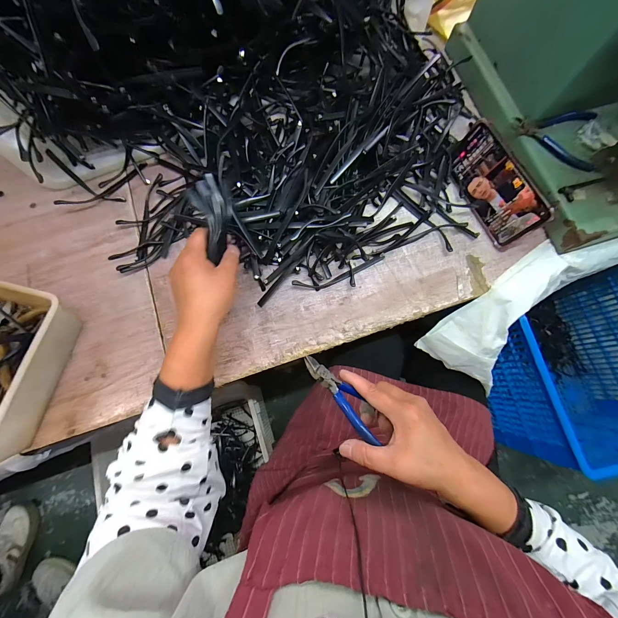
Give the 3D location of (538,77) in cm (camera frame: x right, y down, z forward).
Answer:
(31.8, -32.0, 39.0)

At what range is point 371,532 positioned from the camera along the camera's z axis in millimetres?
222

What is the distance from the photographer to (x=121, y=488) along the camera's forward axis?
0.254 meters

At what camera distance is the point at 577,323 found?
1083mm

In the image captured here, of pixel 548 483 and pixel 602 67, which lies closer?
pixel 602 67

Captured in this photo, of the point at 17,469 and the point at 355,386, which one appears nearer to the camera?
the point at 355,386

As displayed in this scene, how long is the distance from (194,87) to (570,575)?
0.676 metres

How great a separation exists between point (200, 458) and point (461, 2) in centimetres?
86.0

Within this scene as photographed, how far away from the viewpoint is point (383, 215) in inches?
16.64

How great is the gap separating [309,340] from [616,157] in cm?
46.7

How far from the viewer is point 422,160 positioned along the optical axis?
432mm

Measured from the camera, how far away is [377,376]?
443 mm

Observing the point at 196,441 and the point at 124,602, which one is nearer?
the point at 124,602

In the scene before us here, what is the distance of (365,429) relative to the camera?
264 millimetres

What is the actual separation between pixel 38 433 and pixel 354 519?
396 mm

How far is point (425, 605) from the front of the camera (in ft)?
0.578

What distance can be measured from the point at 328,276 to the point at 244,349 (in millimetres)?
154

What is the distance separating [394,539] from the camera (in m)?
0.221

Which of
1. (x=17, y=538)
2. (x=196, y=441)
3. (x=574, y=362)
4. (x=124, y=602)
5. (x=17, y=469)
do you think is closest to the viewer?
(x=124, y=602)

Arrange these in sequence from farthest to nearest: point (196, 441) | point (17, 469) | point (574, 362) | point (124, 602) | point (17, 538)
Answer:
point (574, 362)
point (17, 538)
point (17, 469)
point (196, 441)
point (124, 602)

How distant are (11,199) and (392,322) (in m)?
0.607

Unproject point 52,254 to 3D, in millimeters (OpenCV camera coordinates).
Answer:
(-377, -81, 415)

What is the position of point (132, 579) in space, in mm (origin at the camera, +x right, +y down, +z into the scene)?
(-120, 183, 191)
